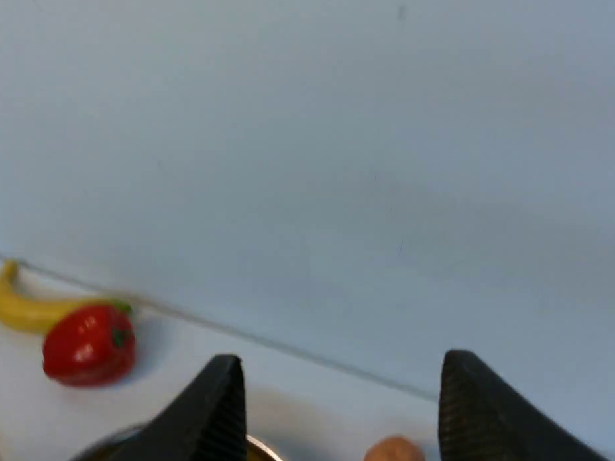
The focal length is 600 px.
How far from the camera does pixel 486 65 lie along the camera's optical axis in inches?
13.15

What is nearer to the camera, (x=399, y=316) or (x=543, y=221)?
(x=543, y=221)

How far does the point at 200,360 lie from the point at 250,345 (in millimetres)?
63

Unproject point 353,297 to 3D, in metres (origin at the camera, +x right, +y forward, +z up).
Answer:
(0.044, 0.578, -0.065)

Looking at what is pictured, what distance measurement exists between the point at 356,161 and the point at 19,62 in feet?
0.946

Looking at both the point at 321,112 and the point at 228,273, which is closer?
the point at 321,112

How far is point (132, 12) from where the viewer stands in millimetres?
403

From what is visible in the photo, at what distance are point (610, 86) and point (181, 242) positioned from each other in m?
0.426

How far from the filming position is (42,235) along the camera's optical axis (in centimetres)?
72.2

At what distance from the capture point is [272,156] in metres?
0.469

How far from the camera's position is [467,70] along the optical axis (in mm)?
342

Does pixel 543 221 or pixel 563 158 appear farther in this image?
pixel 543 221

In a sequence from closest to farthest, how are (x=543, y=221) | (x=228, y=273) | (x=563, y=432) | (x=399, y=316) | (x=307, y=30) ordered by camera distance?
(x=563, y=432) < (x=307, y=30) < (x=543, y=221) < (x=399, y=316) < (x=228, y=273)

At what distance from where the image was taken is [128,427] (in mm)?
602

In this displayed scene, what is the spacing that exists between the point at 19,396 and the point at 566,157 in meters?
0.587

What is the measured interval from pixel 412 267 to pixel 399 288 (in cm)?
3.8

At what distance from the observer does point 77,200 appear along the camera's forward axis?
24.84 inches

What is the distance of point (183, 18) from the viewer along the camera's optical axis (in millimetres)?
390

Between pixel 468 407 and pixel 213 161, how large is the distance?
0.424 metres

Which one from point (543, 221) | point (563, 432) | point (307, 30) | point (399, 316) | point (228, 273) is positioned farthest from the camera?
point (228, 273)

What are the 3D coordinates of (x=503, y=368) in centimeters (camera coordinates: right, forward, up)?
(18.7, 56.7, -13.2)

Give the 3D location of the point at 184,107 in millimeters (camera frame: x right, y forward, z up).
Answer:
(-94, 464, 94)

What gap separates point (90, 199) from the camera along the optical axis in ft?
2.040
